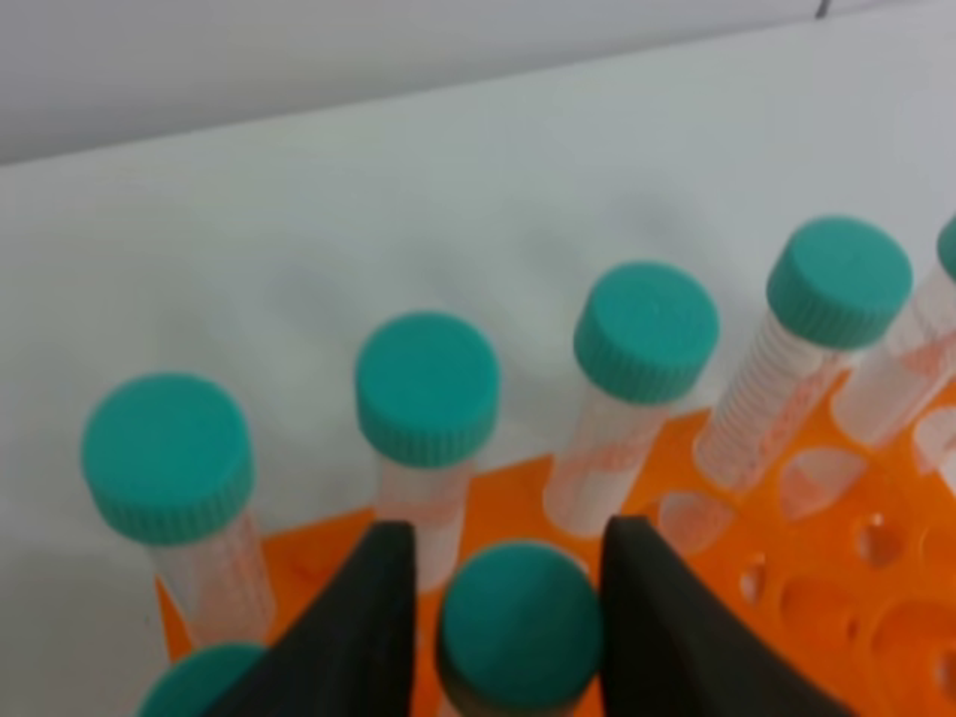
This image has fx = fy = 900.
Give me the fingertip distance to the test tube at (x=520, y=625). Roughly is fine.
Around 0.02 m to the test tube at (x=520, y=625).

